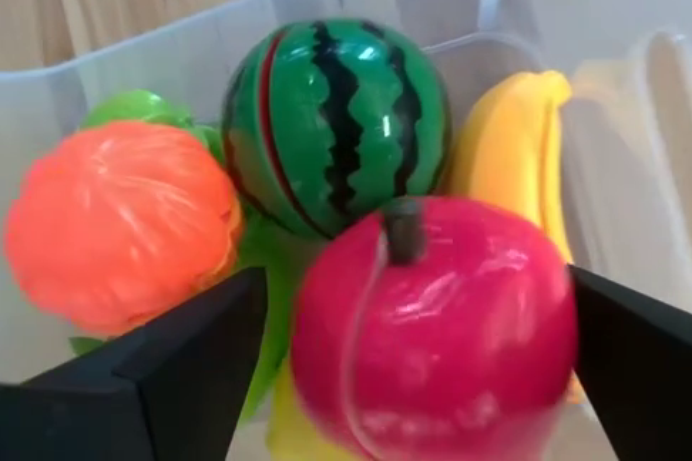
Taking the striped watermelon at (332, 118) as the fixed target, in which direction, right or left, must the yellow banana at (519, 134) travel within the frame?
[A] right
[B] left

[B]

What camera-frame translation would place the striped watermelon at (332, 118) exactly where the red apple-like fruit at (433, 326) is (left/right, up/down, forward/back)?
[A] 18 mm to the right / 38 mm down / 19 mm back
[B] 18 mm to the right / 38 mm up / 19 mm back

[A]

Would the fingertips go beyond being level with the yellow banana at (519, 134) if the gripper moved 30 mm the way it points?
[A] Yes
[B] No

[A]

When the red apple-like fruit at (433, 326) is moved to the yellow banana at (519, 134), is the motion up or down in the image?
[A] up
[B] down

[A]

